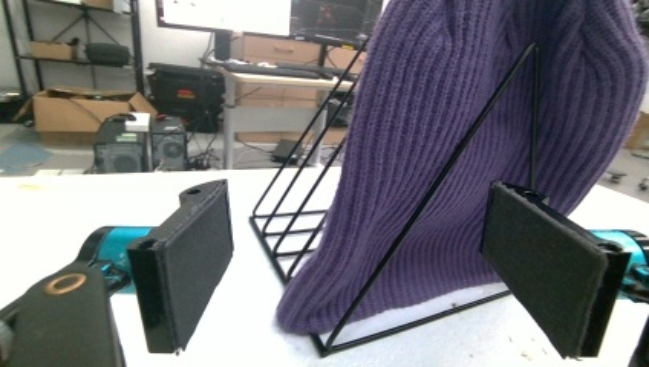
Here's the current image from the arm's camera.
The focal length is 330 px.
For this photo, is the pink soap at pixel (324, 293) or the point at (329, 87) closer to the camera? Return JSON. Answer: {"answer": null}
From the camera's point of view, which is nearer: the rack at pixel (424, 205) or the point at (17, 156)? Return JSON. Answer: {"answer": "rack at pixel (424, 205)"}
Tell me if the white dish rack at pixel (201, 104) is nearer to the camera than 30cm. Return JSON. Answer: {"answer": null}
